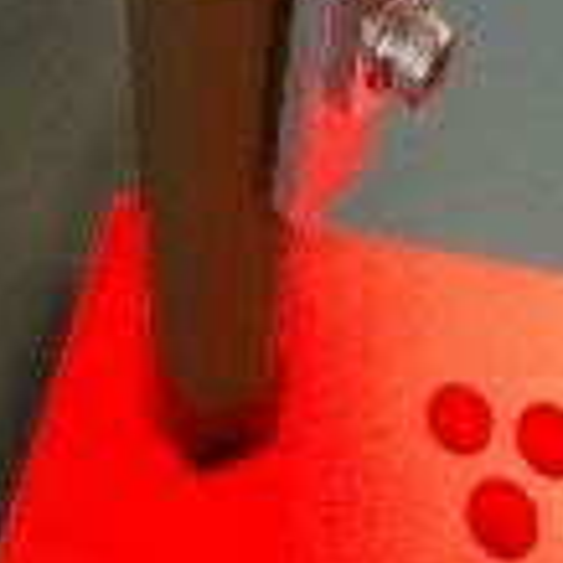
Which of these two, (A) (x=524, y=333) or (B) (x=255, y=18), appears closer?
(B) (x=255, y=18)

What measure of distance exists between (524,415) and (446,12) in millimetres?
187

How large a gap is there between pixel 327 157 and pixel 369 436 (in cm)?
7.7

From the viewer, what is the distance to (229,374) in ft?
0.575

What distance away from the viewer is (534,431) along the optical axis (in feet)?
0.659

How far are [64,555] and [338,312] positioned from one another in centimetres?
8.2

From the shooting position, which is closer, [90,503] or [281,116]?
[281,116]

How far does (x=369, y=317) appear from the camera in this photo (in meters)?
0.210

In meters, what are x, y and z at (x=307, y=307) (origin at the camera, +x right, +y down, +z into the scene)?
(0.006, 0.005, 0.212)

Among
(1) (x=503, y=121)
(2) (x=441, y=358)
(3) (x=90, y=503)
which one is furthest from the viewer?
(1) (x=503, y=121)

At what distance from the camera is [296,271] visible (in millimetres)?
218

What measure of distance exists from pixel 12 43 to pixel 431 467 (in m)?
0.155

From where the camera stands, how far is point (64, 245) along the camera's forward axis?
247 millimetres

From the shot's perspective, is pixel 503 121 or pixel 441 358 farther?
pixel 503 121

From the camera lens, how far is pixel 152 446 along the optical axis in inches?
7.51

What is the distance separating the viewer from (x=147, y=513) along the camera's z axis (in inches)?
7.19

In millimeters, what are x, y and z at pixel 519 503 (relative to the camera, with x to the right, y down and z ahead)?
(53, 37, 189)

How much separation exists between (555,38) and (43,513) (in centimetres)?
25.7

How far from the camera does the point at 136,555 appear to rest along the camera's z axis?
178 millimetres

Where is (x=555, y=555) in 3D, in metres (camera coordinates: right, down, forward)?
(0.058, 0.044, 0.181)

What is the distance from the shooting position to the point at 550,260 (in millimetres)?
286

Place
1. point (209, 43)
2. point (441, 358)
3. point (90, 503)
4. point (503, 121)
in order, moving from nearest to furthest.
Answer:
point (209, 43)
point (90, 503)
point (441, 358)
point (503, 121)

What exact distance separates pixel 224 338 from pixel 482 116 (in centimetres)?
18.6
